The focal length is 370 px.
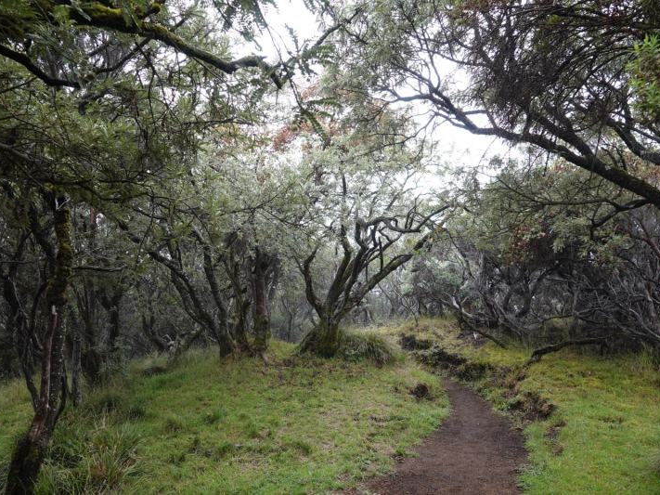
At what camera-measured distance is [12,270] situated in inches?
196

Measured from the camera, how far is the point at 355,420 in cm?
750

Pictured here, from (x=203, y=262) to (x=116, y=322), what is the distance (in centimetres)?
334

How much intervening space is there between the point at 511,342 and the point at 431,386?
11.1 ft

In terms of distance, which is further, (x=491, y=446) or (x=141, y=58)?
(x=491, y=446)

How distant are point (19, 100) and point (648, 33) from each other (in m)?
5.47

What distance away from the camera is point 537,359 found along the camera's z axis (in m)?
9.67

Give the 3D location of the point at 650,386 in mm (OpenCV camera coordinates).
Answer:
(6390, 2775, 7343)

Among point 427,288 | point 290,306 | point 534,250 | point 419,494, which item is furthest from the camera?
point 290,306

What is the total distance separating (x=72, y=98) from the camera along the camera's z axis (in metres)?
3.64

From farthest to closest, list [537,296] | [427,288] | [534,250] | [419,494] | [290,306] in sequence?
[290,306]
[427,288]
[537,296]
[534,250]
[419,494]

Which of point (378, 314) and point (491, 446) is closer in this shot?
point (491, 446)

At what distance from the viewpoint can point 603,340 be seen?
902cm

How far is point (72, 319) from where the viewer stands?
274 inches

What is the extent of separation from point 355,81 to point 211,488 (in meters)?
6.69

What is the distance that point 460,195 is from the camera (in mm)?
7604

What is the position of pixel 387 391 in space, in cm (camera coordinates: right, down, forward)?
(147, 365, 936)

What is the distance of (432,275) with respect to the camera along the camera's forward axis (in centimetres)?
1629

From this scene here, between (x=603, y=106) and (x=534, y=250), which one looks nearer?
(x=603, y=106)

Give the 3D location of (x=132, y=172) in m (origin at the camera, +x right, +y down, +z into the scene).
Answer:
(-1.70, -0.65, 3.19)

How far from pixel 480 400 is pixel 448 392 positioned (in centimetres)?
103

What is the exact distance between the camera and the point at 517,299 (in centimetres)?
1352

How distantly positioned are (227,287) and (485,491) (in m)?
10.0
